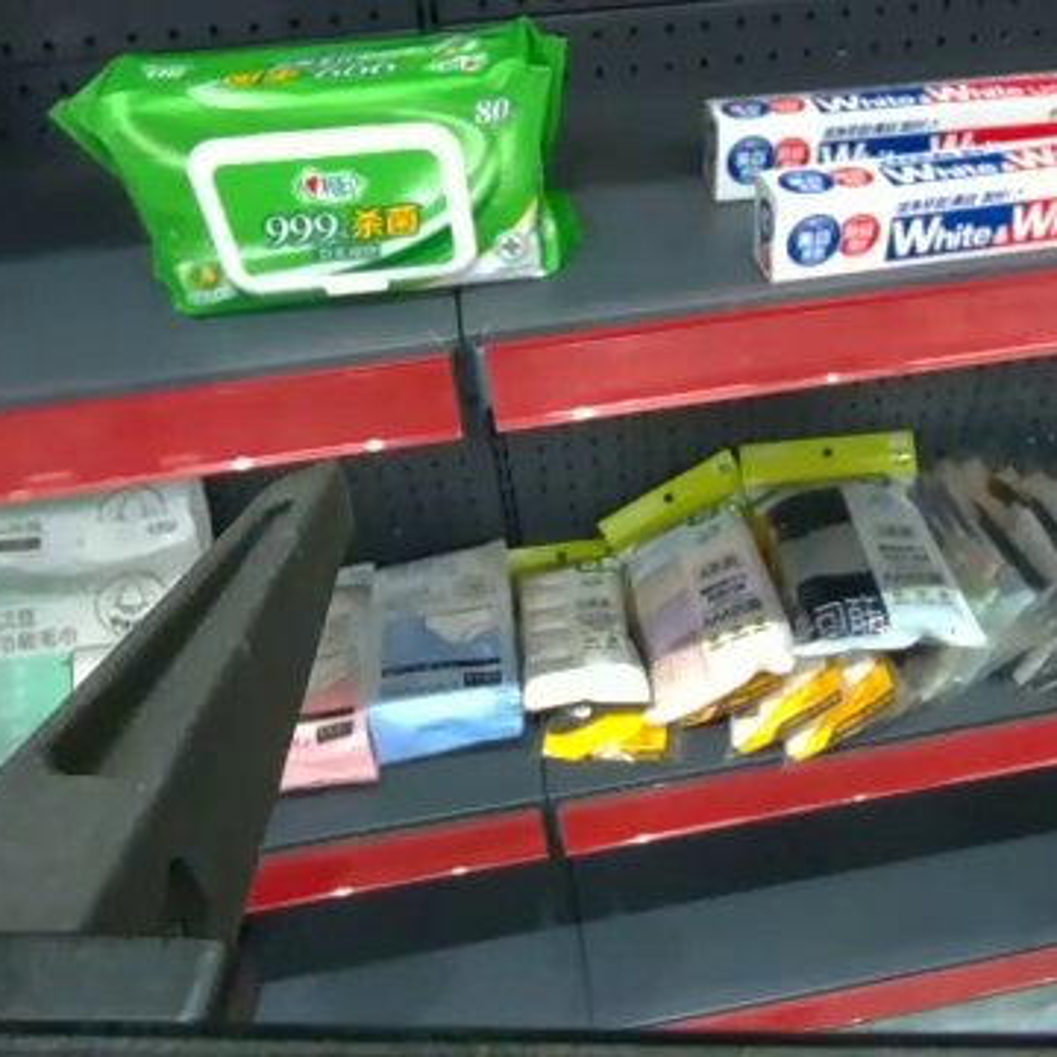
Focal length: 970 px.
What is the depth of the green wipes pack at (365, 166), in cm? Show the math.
Actual size ≈ 18.1 cm
Endpoints: (128, 188), (546, 151)
Size in pixels = √((546 - 128)² + (188 - 151)²) = 420 px
Depth = focal length × actual size / size in pixels = 970 × 18.1 / 420 = 41.8 cm
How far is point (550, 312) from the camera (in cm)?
44.3
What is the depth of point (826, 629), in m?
0.69
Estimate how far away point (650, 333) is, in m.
0.44
